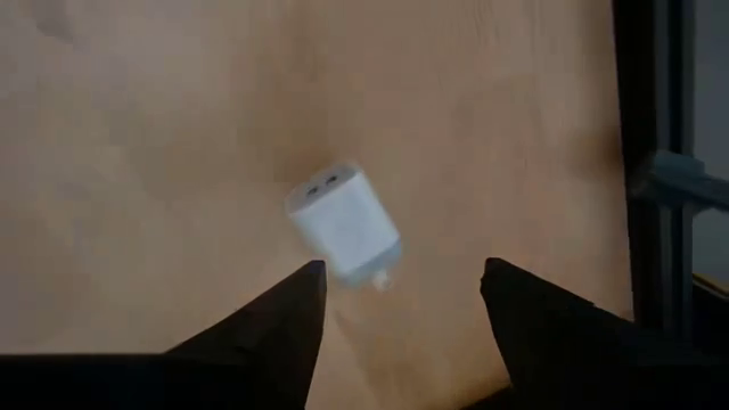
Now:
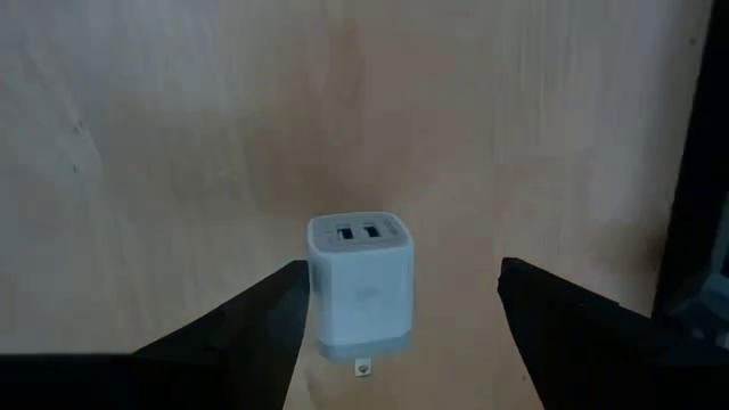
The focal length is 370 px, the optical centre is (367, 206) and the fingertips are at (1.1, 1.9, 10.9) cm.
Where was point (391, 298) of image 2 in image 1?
[365, 219]
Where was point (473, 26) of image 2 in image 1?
out of view
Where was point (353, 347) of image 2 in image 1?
[363, 269]
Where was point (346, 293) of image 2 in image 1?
[332, 232]
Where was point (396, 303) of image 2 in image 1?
[372, 221]
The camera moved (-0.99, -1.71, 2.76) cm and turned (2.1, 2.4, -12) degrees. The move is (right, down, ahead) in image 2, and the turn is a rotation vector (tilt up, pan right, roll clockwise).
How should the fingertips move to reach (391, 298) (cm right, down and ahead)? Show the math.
Match in image 1: (365, 219)
Lens distortion: small
With the camera's turn undone = (365, 219) rotated by (-2.1, -2.4, 12) degrees = (345, 230)
Parallax in y = 230 - 298 = -68 px
Pixels from centre = 230 - 206 = 24 px
Depth = (focal length · move down - pixels from centre · move ahead) / parallax = (370 · (-1.71) - 24 · 2.76) / (-68) = (-632.7 - 66.24) / (-68) = -698.94 / (-68) = 10.3 cm
Right of the camera = (x - centre x) · depth / focal length = (391 - 367) · 10.3 / 370 = 0.7 cm
Down from the camera = (y - centre y) · depth / focal length = (298 - 206) · 10.3 / 370 = 2.6 cm
From the fingertips = (right, down, depth) - fingertips = (0.7, 2.6, 10.3) - (1.1, 1.9, 10.9) = (-0.4, 0.7, -0.6) cm
If I closed now, would that point be between the fingertips? yes
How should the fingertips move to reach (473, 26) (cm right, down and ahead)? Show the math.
Match in image 1: out of view, so can't triangulate
Estimated depth ≈ 12.0 cm
Right of the camera = (x - centre x) · depth / focal length = (473 - 367) · 12.0 / 370 = 3.4 cm
Down from the camera = (y - centre y) · depth / focal length = (26 - 206) · 12.0 / 370 = -5.8 cm
From the fingertips = (right, down, depth) - fingertips = (3.4, -5.8, 12.0) - (1.1, 1.9, 10.9) = (2.3, -7.7, 1.1) cm
If I closed now, would that point be between the fingertips? no
